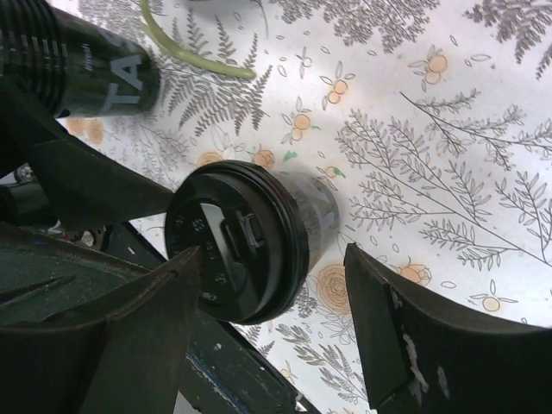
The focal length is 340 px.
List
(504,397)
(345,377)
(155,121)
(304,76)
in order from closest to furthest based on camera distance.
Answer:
(504,397) < (304,76) < (345,377) < (155,121)

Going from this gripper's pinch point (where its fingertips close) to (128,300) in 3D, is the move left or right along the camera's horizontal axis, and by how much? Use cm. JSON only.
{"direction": "left", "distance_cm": 3.7}

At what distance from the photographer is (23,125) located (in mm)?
191

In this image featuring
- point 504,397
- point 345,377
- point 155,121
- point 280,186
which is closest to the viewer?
point 504,397

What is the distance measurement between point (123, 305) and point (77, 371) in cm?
2.6

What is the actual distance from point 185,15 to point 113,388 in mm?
302

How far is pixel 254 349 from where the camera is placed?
1.046ft

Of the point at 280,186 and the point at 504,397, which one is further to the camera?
the point at 280,186

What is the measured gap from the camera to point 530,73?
0.585ft

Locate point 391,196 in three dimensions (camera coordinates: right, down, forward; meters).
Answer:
(0.077, -0.010, 0.227)

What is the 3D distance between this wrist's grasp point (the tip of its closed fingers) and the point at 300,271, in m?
0.021

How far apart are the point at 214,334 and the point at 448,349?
315mm

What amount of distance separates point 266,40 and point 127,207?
0.518 feet

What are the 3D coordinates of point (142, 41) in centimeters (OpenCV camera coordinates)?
(-12.7, -16.0, 31.8)

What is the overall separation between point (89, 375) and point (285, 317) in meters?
0.241

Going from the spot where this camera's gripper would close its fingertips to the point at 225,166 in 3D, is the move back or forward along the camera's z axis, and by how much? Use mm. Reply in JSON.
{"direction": "forward", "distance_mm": 24}

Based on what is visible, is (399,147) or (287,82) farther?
(287,82)

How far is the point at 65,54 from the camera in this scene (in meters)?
0.227

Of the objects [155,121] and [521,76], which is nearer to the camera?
[521,76]

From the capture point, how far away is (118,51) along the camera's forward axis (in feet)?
0.879

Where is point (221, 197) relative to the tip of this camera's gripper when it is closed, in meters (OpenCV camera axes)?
(-0.025, -0.026, 0.014)

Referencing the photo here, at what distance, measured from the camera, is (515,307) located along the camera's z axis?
0.201 m

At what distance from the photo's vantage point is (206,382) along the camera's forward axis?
1.161ft

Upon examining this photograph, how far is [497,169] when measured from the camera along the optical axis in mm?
194

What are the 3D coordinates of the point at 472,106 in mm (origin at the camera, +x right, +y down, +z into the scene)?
(113, -60, 194)

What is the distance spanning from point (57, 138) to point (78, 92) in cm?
6.6

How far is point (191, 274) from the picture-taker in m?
0.131
